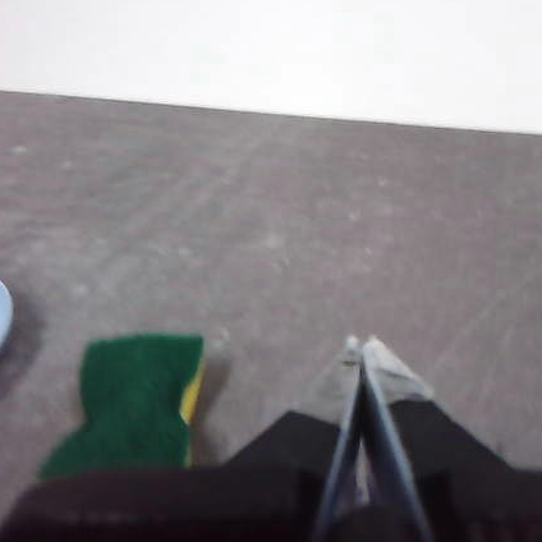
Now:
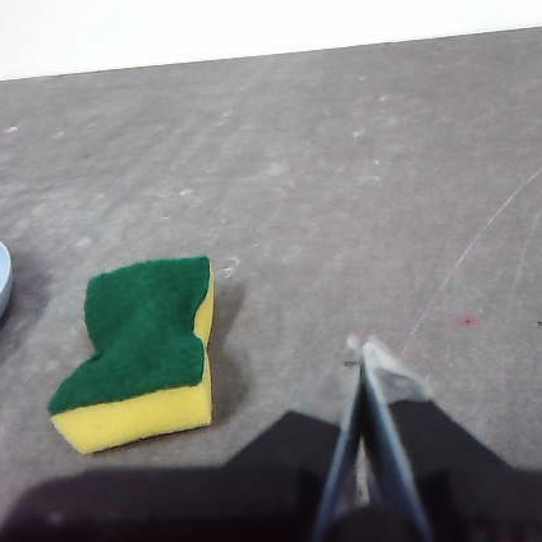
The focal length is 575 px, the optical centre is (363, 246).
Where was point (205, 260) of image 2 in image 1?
[198, 339]
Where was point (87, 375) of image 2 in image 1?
[79, 447]
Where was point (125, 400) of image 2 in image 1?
hidden
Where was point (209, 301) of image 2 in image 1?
[196, 381]
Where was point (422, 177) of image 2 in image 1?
[408, 274]
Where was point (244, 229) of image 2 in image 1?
[236, 302]
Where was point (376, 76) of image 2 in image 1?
[377, 157]
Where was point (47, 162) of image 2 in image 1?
[52, 194]
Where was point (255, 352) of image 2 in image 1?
[233, 436]
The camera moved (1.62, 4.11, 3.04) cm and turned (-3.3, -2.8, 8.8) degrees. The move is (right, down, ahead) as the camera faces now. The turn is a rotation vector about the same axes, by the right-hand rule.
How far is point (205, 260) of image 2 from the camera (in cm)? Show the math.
Match in image 1: (198, 339)
Lens distortion: small
Corrected for the turn = (198, 339) rotated by (3.3, 2.8, -8.8) degrees = (242, 326)
Shift in y = 326 − 260 = 66 px
Pixels from centre = 326 − 246 = 80 px
Depth = (focal length × move down − pixels from centre × move ahead) / shift = (575 × 4.11 − 80 × 3.04) / 66 = (2363.25 − 243.2) / 66 = 2120.05 / 66 = 32.1 cm
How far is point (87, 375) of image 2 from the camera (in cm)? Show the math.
Match in image 1: (79, 447)
Lens distortion: small
Corrected for the turn = (79, 447) rotated by (3.3, 2.8, -8.8) degrees = (148, 444)
Shift in y = 444 − 375 = 69 px
Pixels from centre = 444 − 246 = 198 px
Depth = (focal length × move down − pixels from centre × move ahead) / shift = (575 × 4.11 − 198 × 3.04) / 69 = (2363.25 − 601.92) / 69 = 1761.33 / 69 = 25.5 cm
